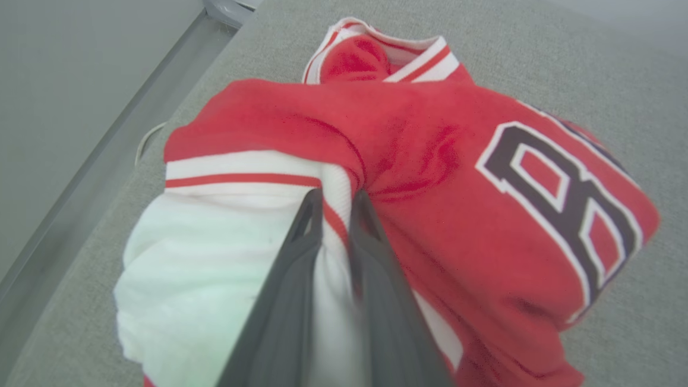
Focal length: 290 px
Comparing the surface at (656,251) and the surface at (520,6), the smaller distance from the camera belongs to the surface at (656,251).
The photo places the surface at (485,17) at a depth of 21.3 centimeters.
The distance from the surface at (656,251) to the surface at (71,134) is 66.2 centimeters.
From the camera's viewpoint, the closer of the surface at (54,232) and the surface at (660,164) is the surface at (660,164).
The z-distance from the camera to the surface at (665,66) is 20.5 centimeters.
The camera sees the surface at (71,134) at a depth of 42.8 centimeters.
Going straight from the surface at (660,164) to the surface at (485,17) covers 15.6 centimeters.
